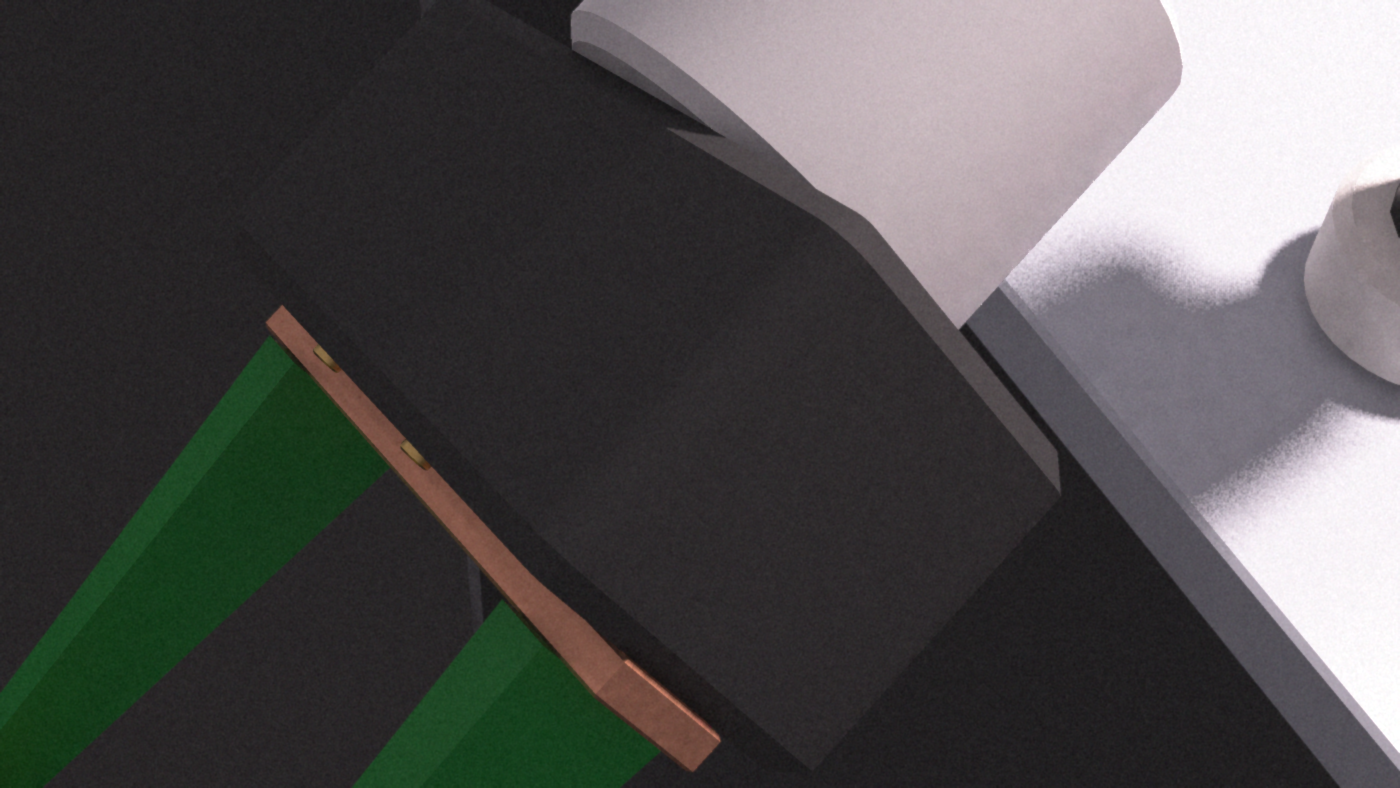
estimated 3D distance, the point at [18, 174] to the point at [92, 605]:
1.425 m
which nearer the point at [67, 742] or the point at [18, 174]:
The point at [67, 742]
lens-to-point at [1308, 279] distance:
0.558 m
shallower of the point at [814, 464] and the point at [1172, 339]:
The point at [814, 464]
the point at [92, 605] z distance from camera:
0.313 m
